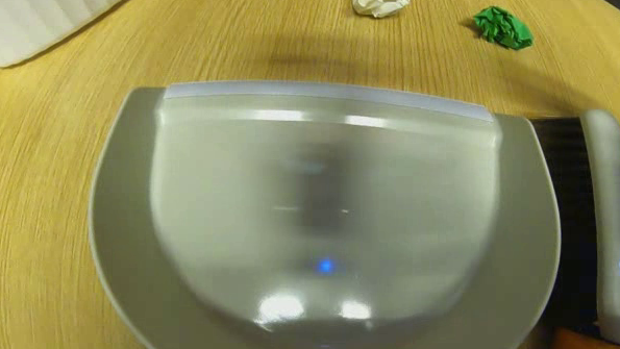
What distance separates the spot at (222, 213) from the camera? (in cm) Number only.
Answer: 14.4
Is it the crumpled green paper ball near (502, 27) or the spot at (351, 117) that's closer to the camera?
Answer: spot at (351, 117)
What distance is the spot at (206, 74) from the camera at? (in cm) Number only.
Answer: 18.0
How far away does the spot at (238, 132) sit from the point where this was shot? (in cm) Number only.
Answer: 15.7
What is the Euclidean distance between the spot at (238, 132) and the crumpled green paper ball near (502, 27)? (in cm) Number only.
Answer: 19.9
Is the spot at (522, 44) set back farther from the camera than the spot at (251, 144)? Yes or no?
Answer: Yes
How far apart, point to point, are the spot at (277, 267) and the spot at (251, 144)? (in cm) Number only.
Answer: 6.5
